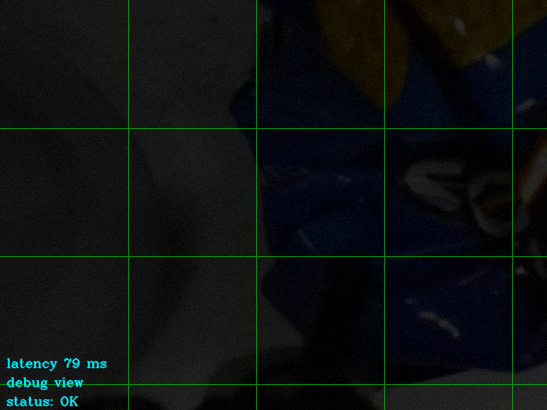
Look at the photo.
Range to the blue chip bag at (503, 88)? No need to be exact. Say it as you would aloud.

one hundred fifty millimetres

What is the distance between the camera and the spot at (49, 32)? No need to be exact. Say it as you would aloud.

two hundred sixteen millimetres

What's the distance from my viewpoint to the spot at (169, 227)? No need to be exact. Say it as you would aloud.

two hundred thirty-eight millimetres

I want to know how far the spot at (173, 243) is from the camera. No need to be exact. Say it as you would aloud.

two hundred forty millimetres

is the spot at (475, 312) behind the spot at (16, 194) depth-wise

nope

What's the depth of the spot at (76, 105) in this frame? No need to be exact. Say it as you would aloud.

two hundred four millimetres

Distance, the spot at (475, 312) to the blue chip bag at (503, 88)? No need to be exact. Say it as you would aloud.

fifty-one millimetres

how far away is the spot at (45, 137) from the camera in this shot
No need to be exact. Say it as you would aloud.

two hundred twenty-three millimetres

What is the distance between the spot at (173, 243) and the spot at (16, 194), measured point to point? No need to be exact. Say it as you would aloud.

thirty-six millimetres

